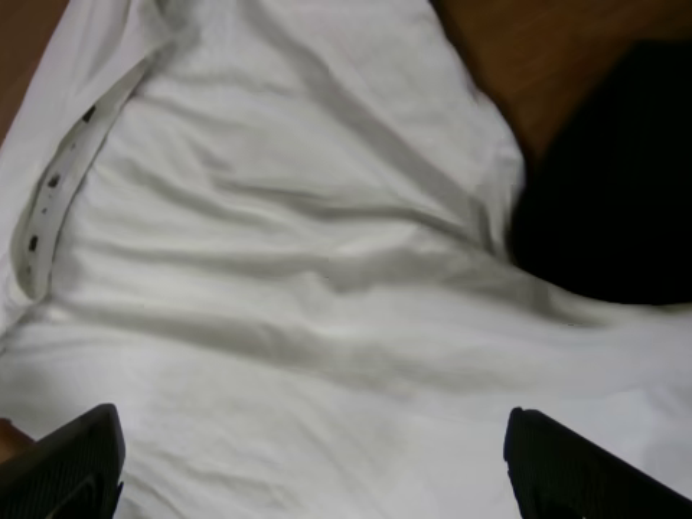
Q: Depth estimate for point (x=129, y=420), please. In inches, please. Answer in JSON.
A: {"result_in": 13.5}
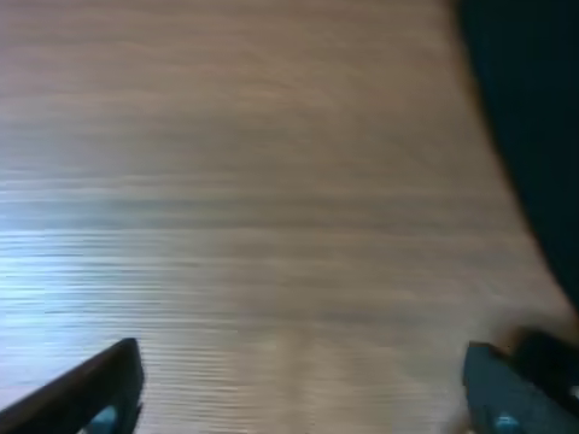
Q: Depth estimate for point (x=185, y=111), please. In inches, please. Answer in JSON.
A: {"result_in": 7.7}
